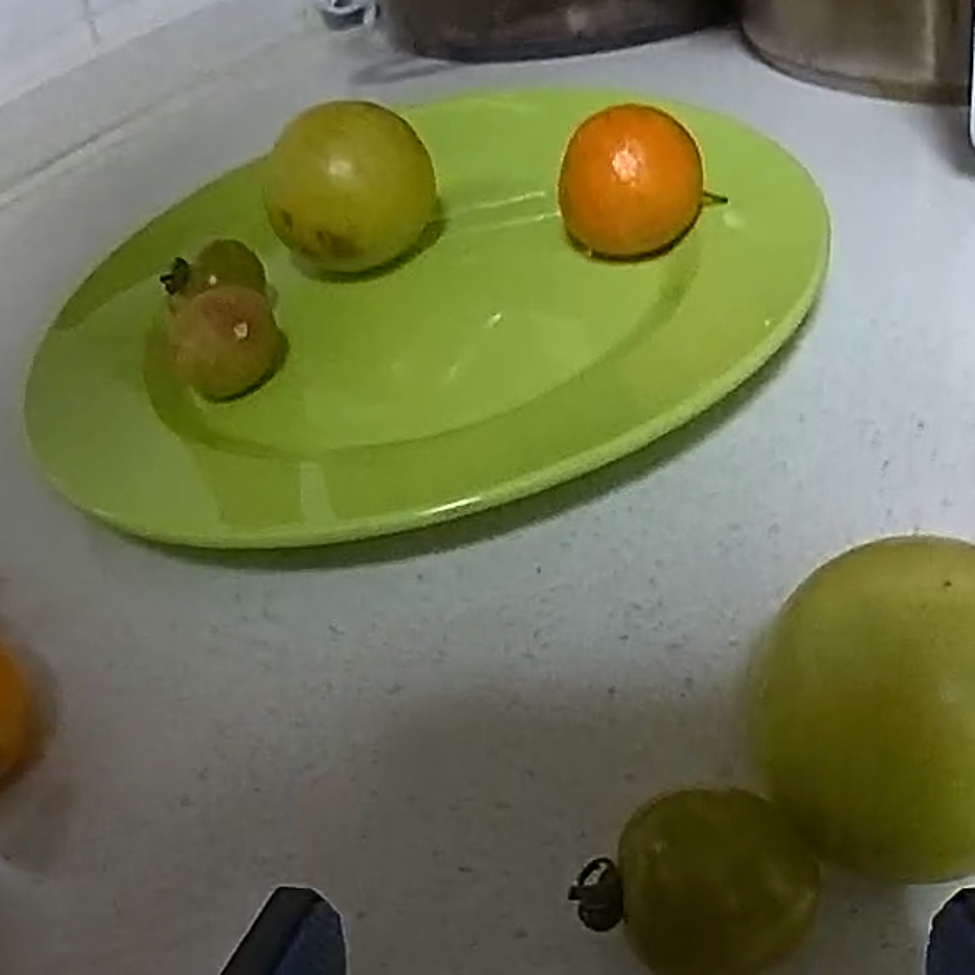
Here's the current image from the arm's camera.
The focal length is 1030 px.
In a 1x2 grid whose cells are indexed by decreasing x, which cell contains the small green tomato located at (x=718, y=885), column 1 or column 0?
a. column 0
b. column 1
a.

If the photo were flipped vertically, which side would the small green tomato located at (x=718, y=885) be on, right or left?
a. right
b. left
a.

